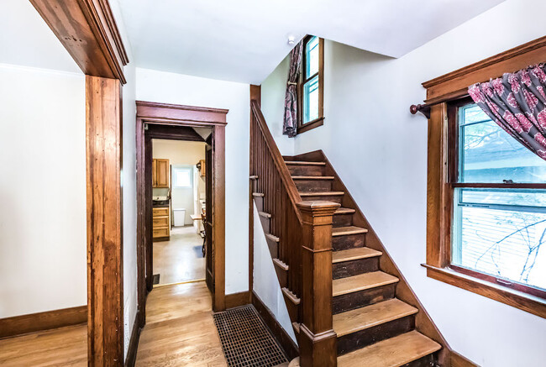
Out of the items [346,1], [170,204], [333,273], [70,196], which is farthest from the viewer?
[170,204]

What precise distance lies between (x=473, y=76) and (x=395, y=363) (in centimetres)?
190

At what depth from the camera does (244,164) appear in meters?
2.95

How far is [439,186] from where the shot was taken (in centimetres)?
180

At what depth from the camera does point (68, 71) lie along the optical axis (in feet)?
8.10

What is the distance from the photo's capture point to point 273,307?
241 centimetres

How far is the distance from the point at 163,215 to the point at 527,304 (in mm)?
6697

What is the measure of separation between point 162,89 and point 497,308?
325cm

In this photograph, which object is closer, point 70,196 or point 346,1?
point 346,1

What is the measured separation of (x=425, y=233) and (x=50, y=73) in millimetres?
3675

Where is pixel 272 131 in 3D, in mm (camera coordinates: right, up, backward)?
(-7, 876, -4203)

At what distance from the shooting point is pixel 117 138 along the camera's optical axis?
1.50m

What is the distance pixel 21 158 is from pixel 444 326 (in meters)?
3.88

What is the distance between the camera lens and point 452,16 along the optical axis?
1.59 meters

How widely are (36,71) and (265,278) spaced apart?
301 cm

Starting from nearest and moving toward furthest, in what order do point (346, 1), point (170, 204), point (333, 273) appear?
point (346, 1) → point (333, 273) → point (170, 204)

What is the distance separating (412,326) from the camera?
77.9 inches

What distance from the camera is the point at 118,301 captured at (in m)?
1.52

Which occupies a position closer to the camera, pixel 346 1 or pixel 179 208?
pixel 346 1

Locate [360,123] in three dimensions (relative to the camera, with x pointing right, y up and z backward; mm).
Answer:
(909, 617, -2586)

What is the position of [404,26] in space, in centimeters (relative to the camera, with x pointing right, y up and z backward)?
(89, 106, -169)

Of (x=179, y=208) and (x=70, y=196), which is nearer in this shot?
(x=70, y=196)

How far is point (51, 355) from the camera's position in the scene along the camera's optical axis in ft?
6.84
